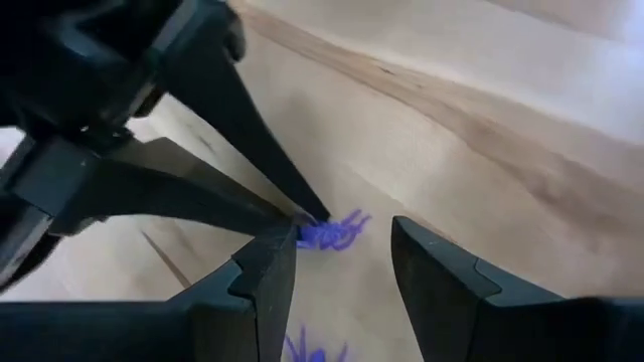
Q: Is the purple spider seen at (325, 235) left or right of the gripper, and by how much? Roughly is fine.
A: left 8 mm
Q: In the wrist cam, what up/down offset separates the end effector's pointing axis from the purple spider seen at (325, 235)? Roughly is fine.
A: down 10 mm
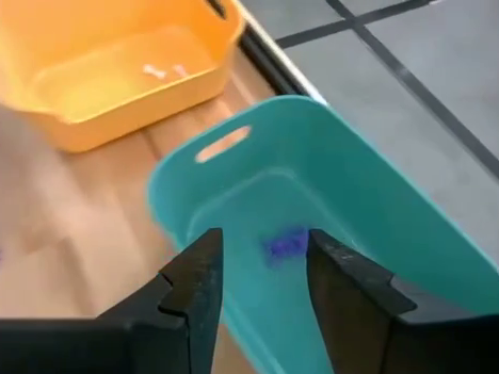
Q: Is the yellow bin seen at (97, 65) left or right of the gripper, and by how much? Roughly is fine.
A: left 156 mm
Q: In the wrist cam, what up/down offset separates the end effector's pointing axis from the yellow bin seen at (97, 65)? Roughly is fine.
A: up 52 mm
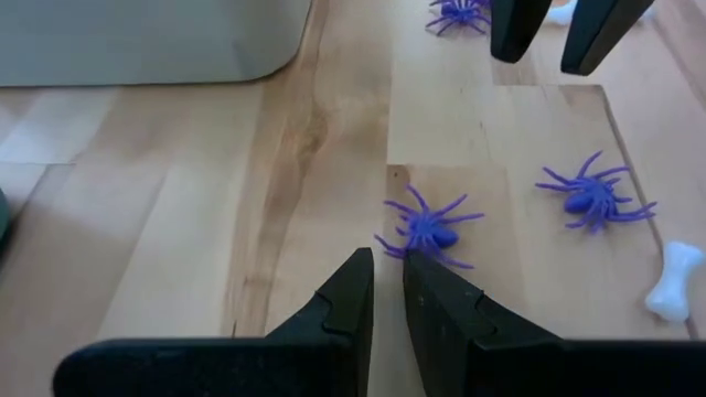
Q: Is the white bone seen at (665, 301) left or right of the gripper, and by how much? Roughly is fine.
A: right 76 mm
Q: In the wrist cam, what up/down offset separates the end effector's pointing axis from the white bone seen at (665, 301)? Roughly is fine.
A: down 5 mm
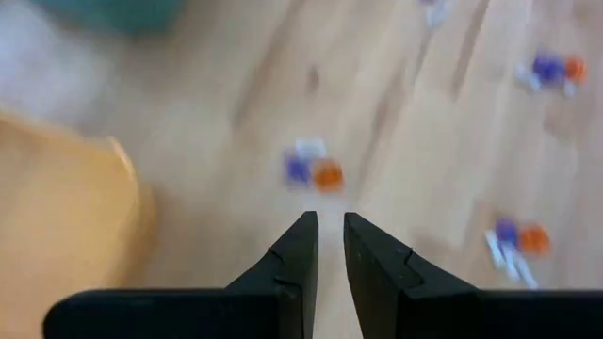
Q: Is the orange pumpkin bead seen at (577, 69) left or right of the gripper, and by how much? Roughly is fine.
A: right 256 mm
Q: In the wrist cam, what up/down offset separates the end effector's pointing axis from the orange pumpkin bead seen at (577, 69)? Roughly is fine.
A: up 49 mm
